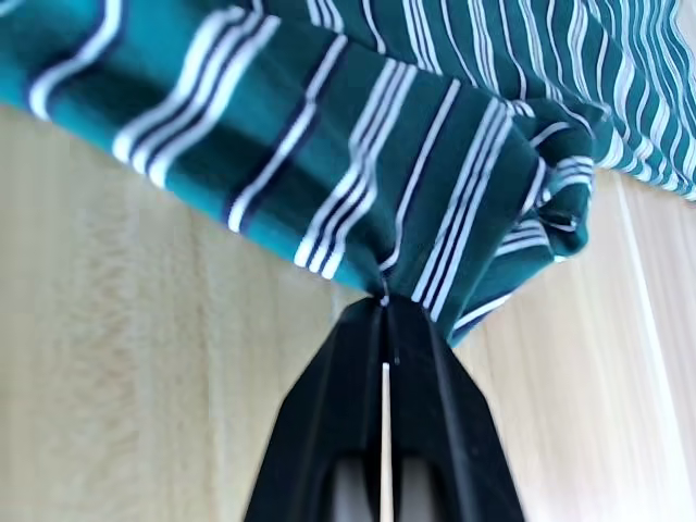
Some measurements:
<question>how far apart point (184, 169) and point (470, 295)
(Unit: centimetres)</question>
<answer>9.6 cm</answer>
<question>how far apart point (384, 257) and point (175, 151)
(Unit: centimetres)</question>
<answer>6.2 cm</answer>
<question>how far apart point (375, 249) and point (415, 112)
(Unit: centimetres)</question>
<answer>5.0 cm</answer>
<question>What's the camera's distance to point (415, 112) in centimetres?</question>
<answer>11.0 cm</answer>
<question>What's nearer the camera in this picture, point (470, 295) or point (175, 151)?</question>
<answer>point (175, 151)</answer>
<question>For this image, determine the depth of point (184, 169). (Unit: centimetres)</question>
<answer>8.3 cm</answer>
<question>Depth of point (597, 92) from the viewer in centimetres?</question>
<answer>18.6 cm</answer>
